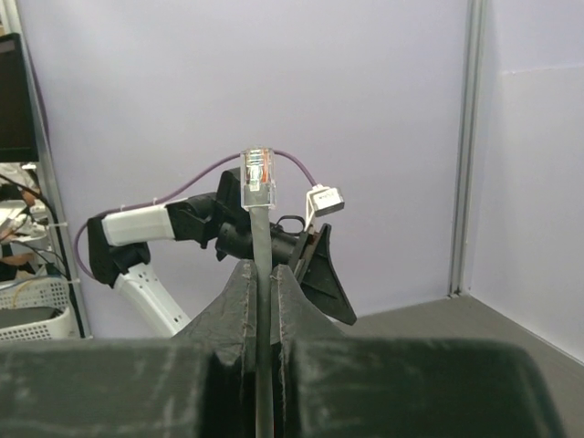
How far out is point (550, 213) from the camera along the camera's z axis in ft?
2.903

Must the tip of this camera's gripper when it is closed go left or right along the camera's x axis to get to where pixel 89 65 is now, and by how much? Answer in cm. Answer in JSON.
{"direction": "left", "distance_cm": 39.3}

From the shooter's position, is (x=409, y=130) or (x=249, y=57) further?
(x=409, y=130)

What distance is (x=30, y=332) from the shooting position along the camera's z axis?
0.874 meters

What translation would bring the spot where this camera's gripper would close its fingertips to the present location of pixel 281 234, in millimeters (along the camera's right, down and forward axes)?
(-5, 1, 372)

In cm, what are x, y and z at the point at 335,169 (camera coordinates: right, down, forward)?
(10.8, -12.5, 100.1)

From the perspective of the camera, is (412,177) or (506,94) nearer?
(506,94)

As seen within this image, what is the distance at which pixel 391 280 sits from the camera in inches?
44.66

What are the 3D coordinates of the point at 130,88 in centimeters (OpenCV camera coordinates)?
(-33.3, -27.0, 80.1)

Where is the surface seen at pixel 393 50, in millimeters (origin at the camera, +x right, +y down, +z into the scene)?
(242, -402, 955)

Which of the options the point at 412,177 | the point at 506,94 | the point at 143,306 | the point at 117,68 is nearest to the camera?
the point at 143,306

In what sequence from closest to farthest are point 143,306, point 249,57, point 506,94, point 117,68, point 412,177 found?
point 143,306, point 117,68, point 249,57, point 506,94, point 412,177

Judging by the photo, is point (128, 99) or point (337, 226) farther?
point (337, 226)

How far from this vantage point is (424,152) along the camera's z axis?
1055 mm

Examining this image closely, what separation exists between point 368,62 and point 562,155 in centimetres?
46.2

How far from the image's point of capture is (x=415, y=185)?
3.521ft

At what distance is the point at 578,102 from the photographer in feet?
2.605

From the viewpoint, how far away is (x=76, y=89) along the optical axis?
2.530 ft

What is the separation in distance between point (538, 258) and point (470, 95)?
438 mm

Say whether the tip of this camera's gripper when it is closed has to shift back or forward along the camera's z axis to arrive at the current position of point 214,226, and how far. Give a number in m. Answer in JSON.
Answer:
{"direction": "forward", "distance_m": 0.385}

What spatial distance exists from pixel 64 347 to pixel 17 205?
79.2 cm

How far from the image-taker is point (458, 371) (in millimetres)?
33

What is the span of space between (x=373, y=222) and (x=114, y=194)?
64.6cm

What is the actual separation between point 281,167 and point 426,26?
48.7 cm

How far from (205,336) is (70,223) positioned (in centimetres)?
88.1

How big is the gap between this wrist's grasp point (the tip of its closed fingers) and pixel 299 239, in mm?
352

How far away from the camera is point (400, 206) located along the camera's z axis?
3.532ft
